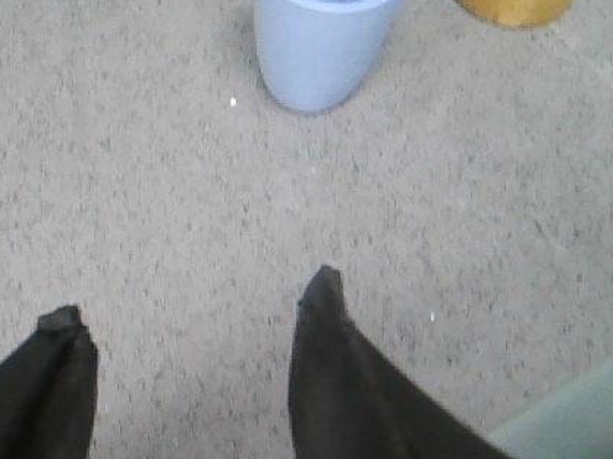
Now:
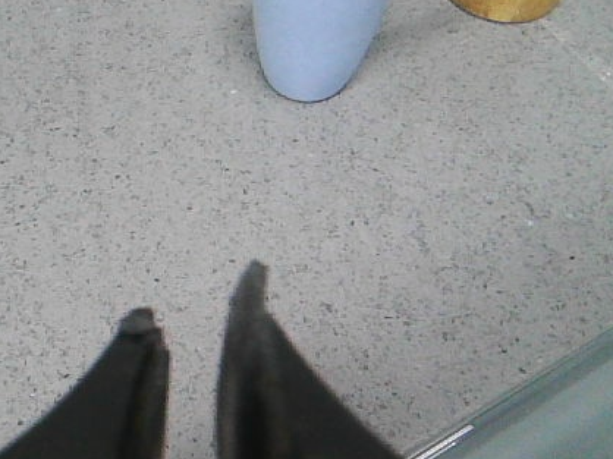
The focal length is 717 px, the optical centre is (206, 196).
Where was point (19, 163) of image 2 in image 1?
[12, 179]
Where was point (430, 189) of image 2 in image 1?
[435, 206]
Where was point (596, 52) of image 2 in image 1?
[605, 58]
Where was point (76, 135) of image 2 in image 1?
[71, 149]
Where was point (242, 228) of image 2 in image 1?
[243, 247]
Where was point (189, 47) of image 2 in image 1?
[187, 54]
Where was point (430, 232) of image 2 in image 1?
[435, 252]
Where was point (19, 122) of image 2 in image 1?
[12, 135]
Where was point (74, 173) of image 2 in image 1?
[69, 190]
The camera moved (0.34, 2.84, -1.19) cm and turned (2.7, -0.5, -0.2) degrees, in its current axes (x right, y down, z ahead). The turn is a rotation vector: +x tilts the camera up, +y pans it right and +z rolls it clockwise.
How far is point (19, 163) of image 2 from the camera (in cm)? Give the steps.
Match in image 1: (12, 179)
Lens distortion: small
With the camera's turn undone = (12, 179) rotated by (-2.7, 0.5, 0.2) degrees = (19, 212)
Shift in y = 212 - 163 = 49 px
Pixels from centre = 212 - 196 = 16 px
Depth = (focal length · move down - pixels from centre · move ahead) / shift = (717 · 2.84 - 16 · (-1.19)) / 49 = (2036.28 - (-19.04)) / 49 = 2055.32 / 49 = 41.9 cm
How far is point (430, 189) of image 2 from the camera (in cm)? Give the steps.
Match in image 1: (435, 206)
Lens distortion: small
With the camera's turn undone = (435, 206) rotated by (-2.7, 0.5, 0.2) degrees = (442, 241)
Shift in y = 241 - 189 = 52 px
Pixels from centre = 241 - 196 = 45 px
Depth = (focal length · move down - pixels from centre · move ahead) / shift = (717 · 2.84 - 45 · (-1.19)) / 52 = (2036.28 - (-53.55)) / 52 = 2089.83 / 52 = 40.2 cm
